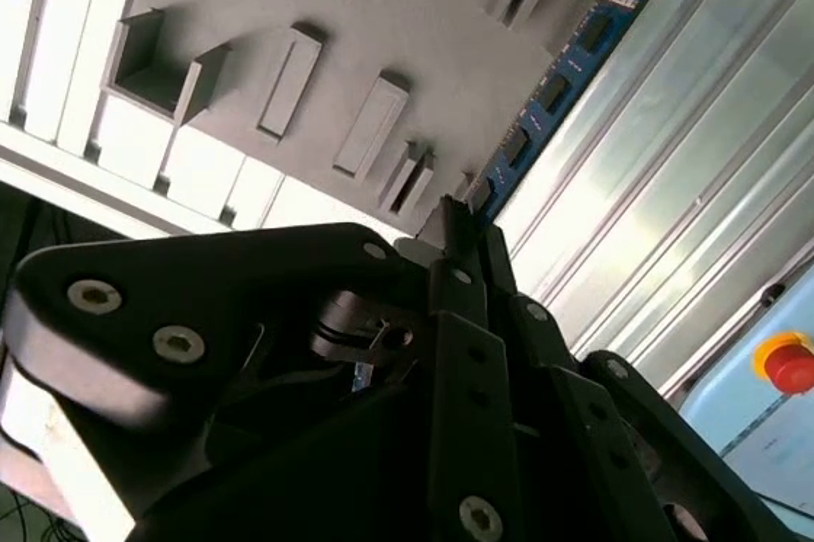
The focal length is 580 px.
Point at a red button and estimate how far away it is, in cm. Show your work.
Location: (794, 369)
Endpoints: (774, 350), (811, 387)
Size in the image = √((811 − 774)² + (387 − 350)²) = 52 px
Real size ≈ 2.9 cm
Depth = focal length × real size ÷ size in the image = 580 × 2.9 ÷ 52 = 32.3 cm
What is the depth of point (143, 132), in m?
0.31
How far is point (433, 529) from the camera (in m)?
0.06
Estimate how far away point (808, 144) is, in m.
0.32
